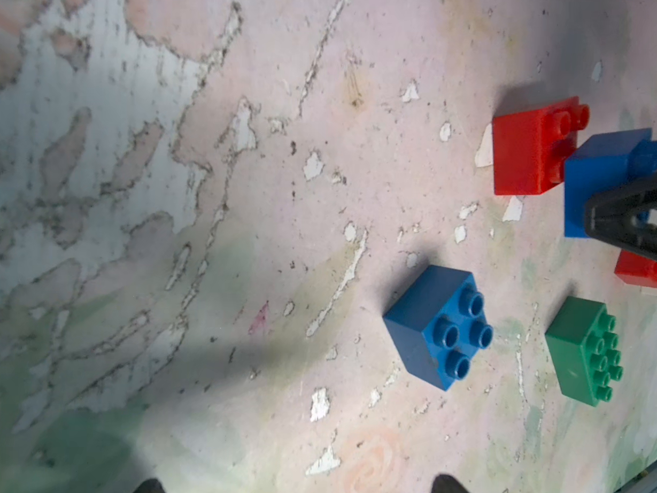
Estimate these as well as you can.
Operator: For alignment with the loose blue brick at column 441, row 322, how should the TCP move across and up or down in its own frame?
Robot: 5.0 centimeters to the right / 1.8 centimeters up
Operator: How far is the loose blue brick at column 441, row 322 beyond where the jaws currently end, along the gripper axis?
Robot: 4.3 centimeters
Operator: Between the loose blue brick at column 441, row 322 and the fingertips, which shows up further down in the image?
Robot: the fingertips
